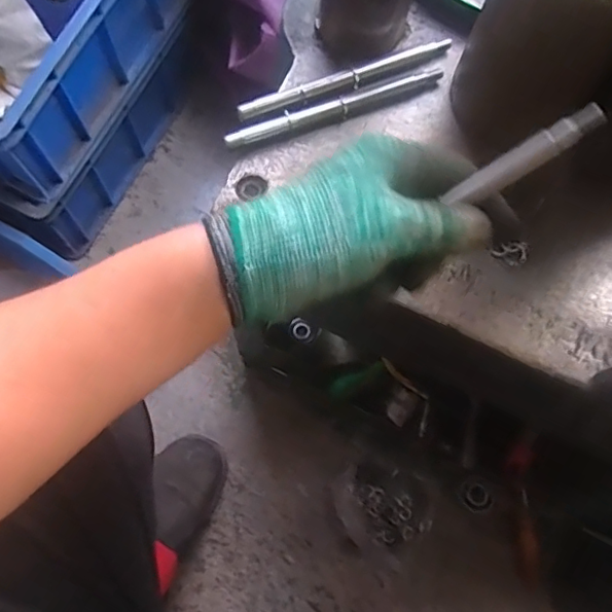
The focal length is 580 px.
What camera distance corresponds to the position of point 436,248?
292 millimetres

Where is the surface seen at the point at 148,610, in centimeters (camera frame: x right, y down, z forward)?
(-11.5, 22.2, 39.7)

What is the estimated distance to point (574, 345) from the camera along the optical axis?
0.391 meters

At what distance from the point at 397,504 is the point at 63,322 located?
23.04 inches

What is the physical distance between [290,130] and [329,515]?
0.534m

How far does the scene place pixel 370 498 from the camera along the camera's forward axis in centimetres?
74.8

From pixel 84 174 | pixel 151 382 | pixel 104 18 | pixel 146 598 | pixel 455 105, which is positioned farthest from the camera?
pixel 84 174

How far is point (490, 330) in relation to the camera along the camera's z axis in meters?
0.389

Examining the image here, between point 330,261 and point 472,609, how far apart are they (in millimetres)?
675

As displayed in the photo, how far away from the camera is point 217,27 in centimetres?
87.2

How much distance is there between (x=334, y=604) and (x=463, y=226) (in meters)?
0.623

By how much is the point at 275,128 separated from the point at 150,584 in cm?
34.0

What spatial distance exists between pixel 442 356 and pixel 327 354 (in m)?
0.154

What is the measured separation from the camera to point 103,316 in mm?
272

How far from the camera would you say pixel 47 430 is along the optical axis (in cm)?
26.9

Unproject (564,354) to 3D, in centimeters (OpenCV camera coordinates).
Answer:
(17.0, 3.3, 38.7)

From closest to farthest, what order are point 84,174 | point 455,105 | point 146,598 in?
point 146,598 < point 455,105 < point 84,174

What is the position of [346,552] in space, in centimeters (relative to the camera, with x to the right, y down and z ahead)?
(5.4, 33.4, 75.4)

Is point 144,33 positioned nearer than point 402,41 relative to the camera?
No

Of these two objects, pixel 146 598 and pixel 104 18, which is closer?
pixel 146 598

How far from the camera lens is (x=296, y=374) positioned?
31.14 inches

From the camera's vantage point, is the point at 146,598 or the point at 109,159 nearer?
the point at 146,598

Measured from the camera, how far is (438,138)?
43.5cm
